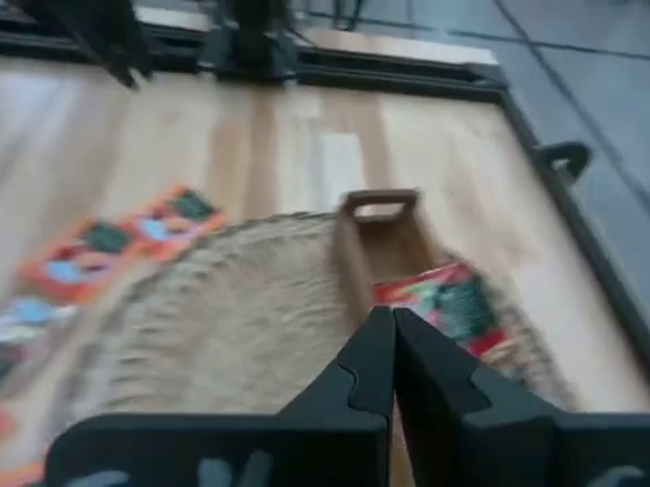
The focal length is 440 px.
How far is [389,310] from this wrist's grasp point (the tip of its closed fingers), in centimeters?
0.5

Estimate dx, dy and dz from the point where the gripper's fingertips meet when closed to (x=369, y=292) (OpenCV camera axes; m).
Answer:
(0.017, 0.018, 0.222)

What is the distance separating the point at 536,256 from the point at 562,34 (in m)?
3.348

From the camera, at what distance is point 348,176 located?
0.491m

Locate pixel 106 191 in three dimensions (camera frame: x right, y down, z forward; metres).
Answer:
(-0.209, -0.050, 0.432)

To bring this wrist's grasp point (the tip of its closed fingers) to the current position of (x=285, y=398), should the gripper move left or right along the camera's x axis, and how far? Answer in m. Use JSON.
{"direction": "left", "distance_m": 0.045}

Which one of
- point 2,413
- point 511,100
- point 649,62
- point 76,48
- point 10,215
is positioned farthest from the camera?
point 649,62

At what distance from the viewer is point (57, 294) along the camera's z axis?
1.159 ft

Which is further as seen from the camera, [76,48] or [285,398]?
[76,48]

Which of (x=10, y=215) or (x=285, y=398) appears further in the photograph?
(x=10, y=215)

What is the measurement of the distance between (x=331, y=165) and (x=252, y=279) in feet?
0.592

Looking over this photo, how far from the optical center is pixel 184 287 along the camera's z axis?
0.370 m

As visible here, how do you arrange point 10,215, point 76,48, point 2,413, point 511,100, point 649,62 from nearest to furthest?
point 2,413 → point 10,215 → point 76,48 → point 511,100 → point 649,62

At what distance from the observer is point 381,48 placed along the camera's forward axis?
2.243 ft

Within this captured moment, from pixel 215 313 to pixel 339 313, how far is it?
101 mm

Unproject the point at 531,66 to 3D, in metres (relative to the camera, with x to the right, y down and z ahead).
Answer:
(1.286, -1.099, 2.649)

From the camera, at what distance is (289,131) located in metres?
0.530

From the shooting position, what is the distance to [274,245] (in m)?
0.410

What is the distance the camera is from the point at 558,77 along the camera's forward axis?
2595 mm

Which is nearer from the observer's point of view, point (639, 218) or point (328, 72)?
point (328, 72)

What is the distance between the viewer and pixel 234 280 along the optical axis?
0.380m

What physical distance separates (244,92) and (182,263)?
28.0cm

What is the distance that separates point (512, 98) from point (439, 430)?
0.655 m

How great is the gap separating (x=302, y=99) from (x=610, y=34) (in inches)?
145.03

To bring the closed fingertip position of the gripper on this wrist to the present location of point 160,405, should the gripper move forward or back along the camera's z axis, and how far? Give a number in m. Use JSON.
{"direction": "forward", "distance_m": 0.200}

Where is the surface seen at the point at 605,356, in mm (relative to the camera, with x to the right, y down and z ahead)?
(253, 102, 378)

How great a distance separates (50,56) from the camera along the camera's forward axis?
0.555 meters
